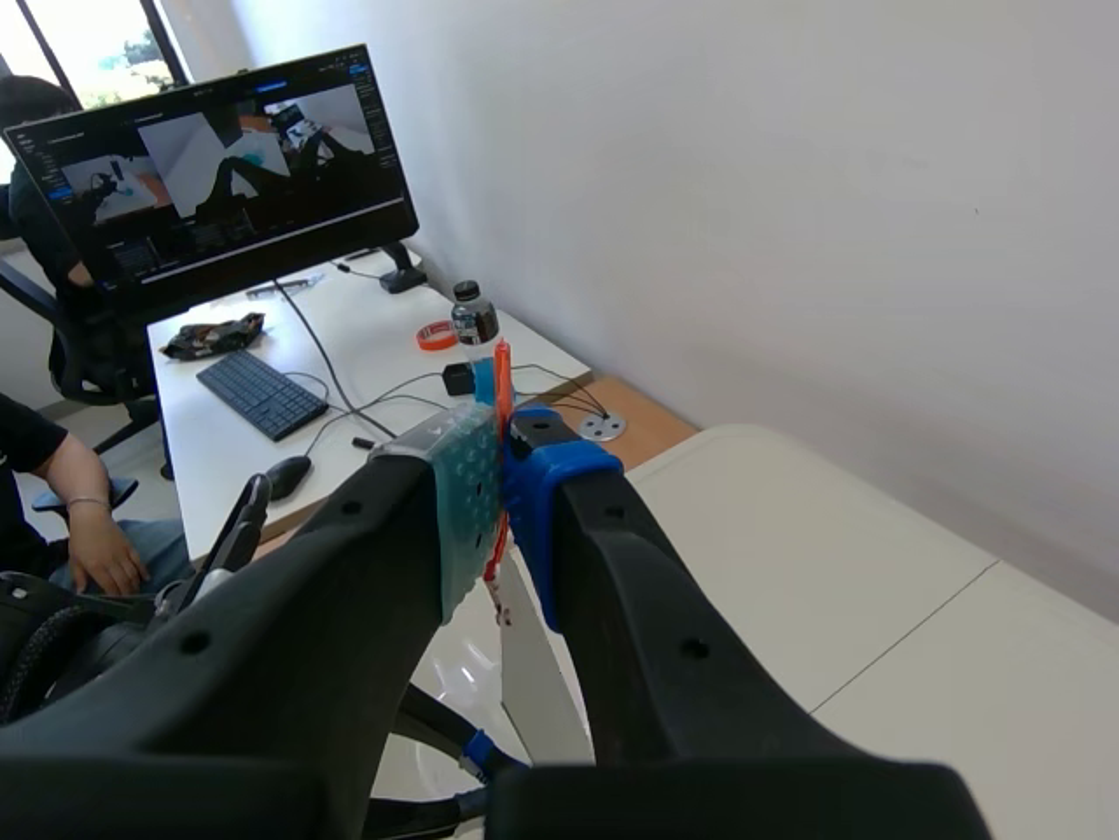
Measure longest side of the monitor. A rough figure will do. Write numbers in words.
Sixty-one centimetres.
Estimate the true distance between the monitor at (196,193) and the mouse at (289,473). A rough figure will do. Write numbers in words.
Fifty-nine centimetres.
Tell me: the keyboard or the mouse, which is nearer the camera?
The mouse.
What's the monitor's width? A rough figure will do. Write numbers in words.
Thirty-six centimetres.
